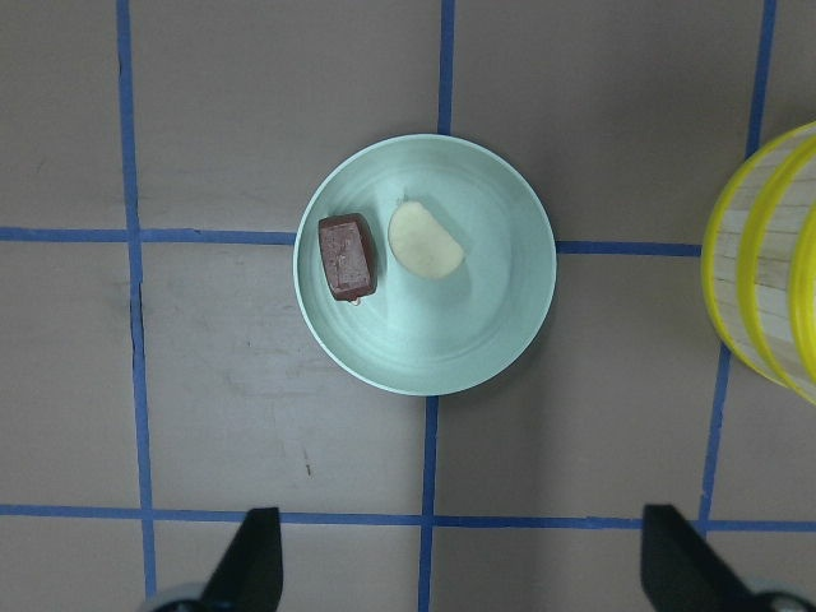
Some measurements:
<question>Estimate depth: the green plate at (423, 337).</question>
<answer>I'd estimate 0.479 meters.</answer>
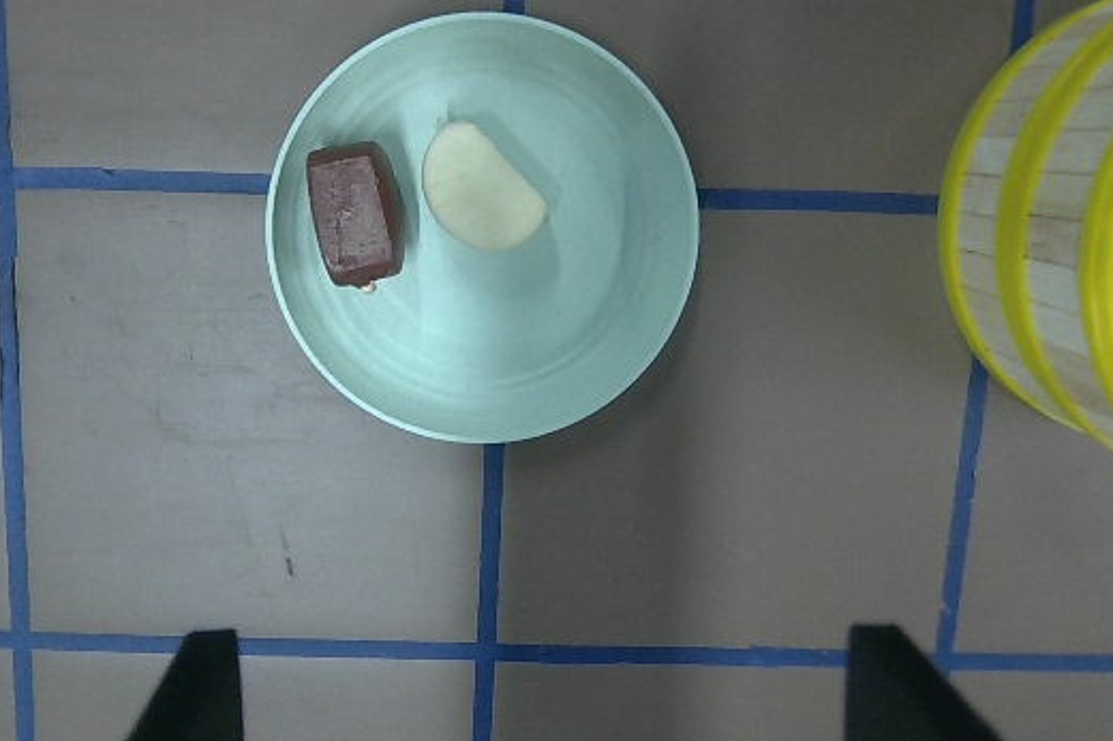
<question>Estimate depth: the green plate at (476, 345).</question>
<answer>I'd estimate 0.487 meters.</answer>
